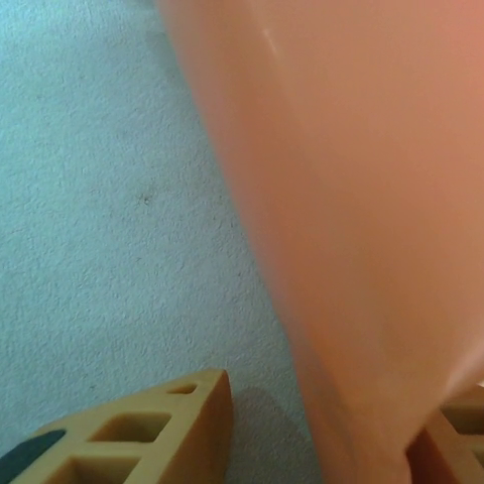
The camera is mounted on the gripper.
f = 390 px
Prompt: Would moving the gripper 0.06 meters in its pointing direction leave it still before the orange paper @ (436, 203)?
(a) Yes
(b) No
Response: b

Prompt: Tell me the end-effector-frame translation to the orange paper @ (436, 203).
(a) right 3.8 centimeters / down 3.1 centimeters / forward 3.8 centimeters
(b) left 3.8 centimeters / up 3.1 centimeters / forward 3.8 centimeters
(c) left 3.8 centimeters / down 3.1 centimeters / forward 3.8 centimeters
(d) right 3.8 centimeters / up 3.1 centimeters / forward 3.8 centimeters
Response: d

